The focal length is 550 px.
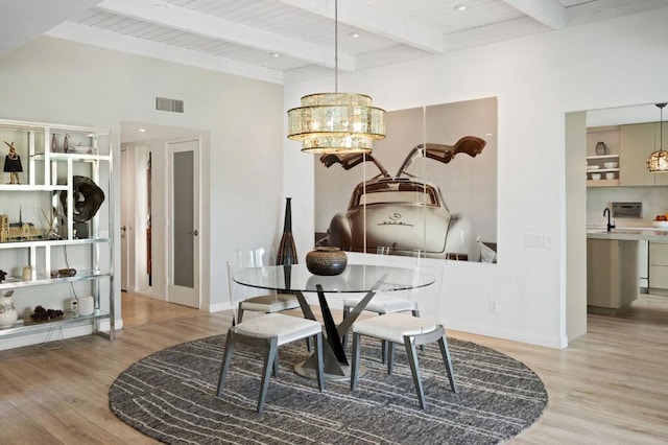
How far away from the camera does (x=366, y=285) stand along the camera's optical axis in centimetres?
365

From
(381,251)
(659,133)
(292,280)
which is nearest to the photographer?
(292,280)

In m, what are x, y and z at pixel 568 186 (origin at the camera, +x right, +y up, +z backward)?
(2.09, 0.32, -4.90)

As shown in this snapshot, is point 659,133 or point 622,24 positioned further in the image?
point 659,133

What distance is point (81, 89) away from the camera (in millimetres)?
5168

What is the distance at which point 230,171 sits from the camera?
654 cm

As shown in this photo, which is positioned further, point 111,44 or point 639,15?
point 111,44

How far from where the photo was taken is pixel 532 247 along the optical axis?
16.3ft

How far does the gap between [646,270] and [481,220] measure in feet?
12.8

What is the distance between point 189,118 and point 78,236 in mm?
1768

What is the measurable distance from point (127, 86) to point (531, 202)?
4.06 metres

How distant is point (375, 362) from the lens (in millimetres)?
4309

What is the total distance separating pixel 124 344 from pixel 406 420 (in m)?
2.89

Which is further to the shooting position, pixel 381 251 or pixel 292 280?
pixel 381 251

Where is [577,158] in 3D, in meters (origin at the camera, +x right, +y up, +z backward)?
(2.25, 0.59, -5.08)

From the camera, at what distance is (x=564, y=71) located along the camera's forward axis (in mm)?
4754

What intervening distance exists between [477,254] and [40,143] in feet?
13.6

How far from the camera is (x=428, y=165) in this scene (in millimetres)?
5664

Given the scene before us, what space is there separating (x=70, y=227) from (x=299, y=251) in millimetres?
2840

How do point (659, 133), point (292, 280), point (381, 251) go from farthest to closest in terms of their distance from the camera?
point (659, 133)
point (381, 251)
point (292, 280)

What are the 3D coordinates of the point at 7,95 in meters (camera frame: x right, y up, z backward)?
(-2.79, 1.09, -4.71)

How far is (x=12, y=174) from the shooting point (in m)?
4.66

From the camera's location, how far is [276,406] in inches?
134
